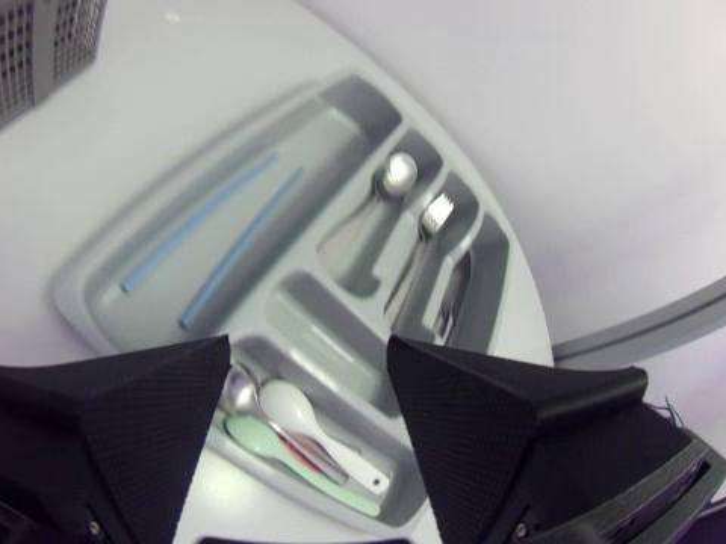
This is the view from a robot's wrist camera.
- distance from camera to the fork at (437, 215), in cm?
- 38.5cm
- does the point at (531, 186) sit closer to the lens than the point at (434, 438) does
- No
- I'd like the distance from the camera to the point at (452, 366). Answer in cm.
- 7.6cm
- i need the depth for the point at (309, 251)
Answer in cm.
- 21.5cm
- The point at (486, 180) vs the point at (477, 251): is the first one farther from the camera?
- Yes
- i need the depth for the point at (238, 71)
Answer in cm.
- 29.9cm
